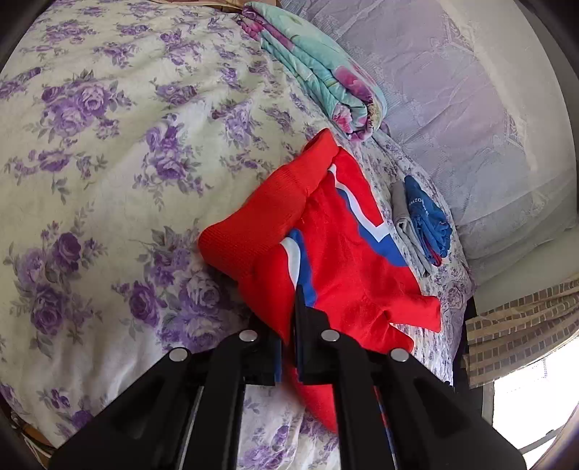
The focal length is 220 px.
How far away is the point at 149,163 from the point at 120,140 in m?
0.026

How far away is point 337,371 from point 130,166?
12.9cm

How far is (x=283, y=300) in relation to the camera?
0.094m

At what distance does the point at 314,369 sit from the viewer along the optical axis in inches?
2.55

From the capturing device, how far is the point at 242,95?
0.211 metres

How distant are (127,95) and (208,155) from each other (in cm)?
8.4

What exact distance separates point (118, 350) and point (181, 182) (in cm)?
9.9

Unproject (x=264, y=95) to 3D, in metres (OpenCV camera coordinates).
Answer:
(-0.029, -0.185, 0.247)

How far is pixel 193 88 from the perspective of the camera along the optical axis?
0.156 metres

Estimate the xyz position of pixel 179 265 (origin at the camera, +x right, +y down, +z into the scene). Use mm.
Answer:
(-55, 14, 104)

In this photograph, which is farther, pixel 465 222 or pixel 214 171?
pixel 465 222

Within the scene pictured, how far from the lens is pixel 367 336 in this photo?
0.200 m

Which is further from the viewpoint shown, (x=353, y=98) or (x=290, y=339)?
(x=353, y=98)

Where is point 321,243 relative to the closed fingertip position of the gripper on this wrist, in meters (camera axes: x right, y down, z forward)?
(0.026, -0.030, 0.039)

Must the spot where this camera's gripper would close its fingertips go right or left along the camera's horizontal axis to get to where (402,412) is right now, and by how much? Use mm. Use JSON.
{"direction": "right", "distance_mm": 33}

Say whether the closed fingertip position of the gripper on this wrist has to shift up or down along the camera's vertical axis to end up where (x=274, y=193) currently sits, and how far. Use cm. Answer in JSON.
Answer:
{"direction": "up", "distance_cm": 6.6}

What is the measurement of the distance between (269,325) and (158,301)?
53 millimetres

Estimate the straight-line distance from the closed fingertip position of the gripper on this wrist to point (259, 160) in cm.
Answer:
12.2

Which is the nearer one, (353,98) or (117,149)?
(117,149)

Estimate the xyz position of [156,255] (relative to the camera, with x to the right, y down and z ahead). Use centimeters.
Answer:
(-6.4, 0.8, 9.6)

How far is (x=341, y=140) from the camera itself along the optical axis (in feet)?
1.264

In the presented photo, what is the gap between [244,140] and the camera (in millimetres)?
185

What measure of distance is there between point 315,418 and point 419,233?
1.675 ft

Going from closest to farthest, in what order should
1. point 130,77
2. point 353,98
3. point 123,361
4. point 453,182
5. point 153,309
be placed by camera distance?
point 123,361, point 153,309, point 130,77, point 353,98, point 453,182

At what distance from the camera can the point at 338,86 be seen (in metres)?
0.378

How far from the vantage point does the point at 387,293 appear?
0.256 m

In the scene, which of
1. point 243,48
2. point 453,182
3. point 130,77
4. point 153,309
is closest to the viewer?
point 153,309
